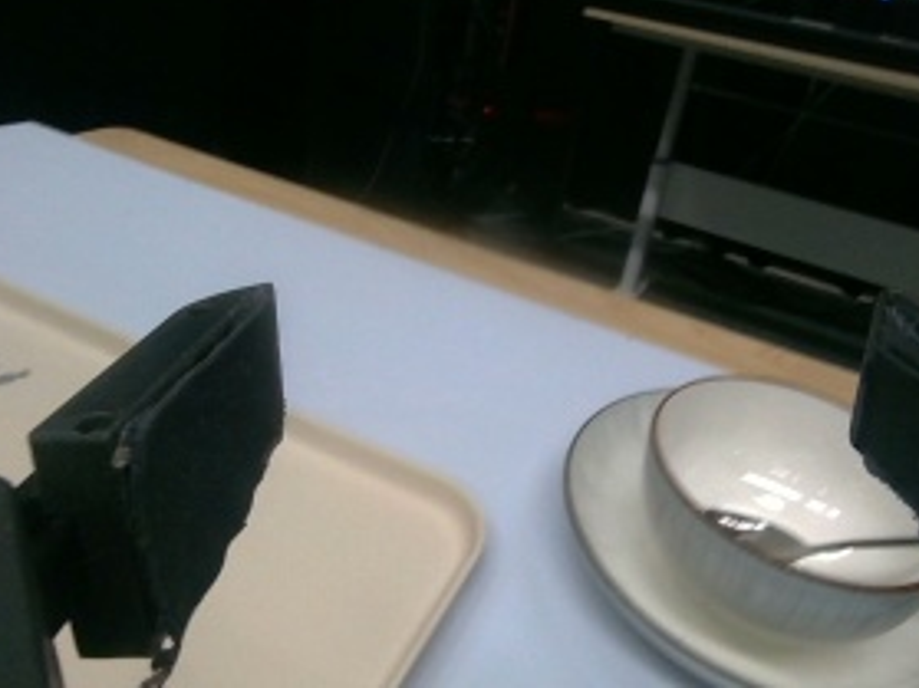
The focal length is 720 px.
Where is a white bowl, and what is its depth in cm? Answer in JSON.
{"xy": [752, 452], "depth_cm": 31.8}
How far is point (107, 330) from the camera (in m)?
0.38
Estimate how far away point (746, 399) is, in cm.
31.9
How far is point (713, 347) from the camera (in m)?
0.54
